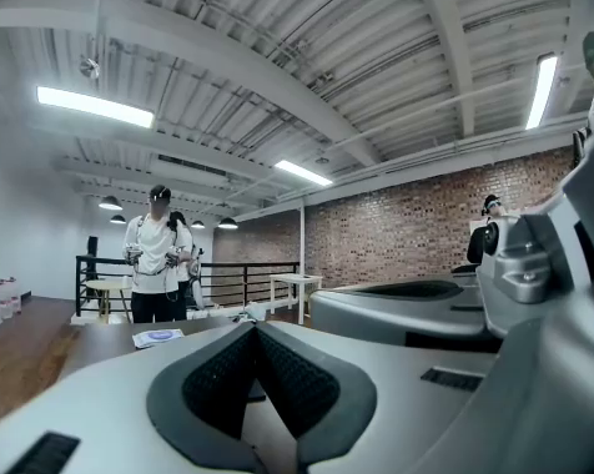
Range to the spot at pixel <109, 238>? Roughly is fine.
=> 3.8 m.
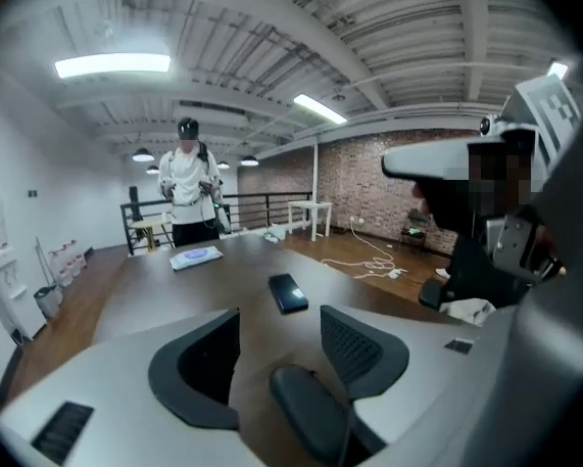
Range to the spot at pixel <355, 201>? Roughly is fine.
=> 3.6 m.
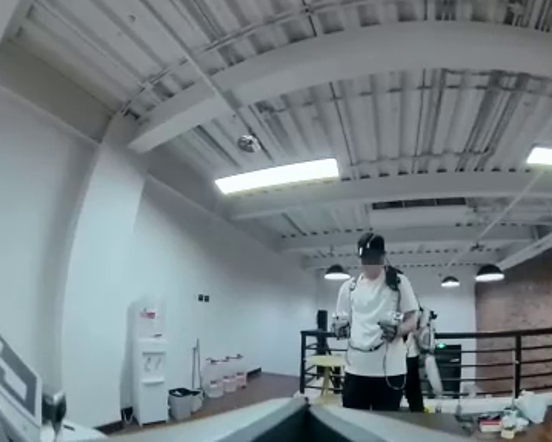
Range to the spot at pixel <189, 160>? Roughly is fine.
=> 3.1 m.
